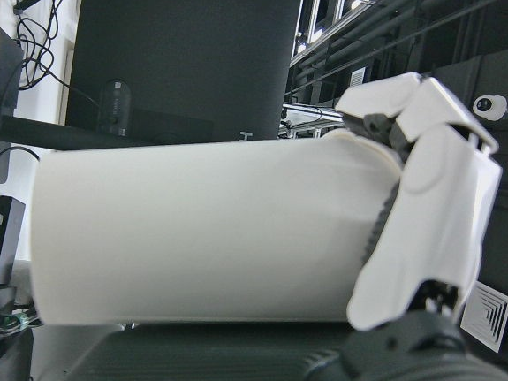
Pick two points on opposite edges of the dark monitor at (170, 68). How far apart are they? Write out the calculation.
Actual span ≈ 31.5 cm
Edge pixels: (72, 68), (287, 68)
Span in pixels = 287 − 72 = 215 px
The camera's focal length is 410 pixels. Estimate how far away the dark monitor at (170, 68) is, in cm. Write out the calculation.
Depth = focal length × actual span / span in pixels = 410 × 31.5 / 215 = 60.1 cm
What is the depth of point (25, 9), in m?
0.649
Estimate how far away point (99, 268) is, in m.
0.118
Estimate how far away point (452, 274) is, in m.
0.077
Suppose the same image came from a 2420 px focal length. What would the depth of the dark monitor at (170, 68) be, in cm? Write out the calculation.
Depth = focal length × actual span / span in pixels = 2420 × 31.5 / 215 = 354.6 cm
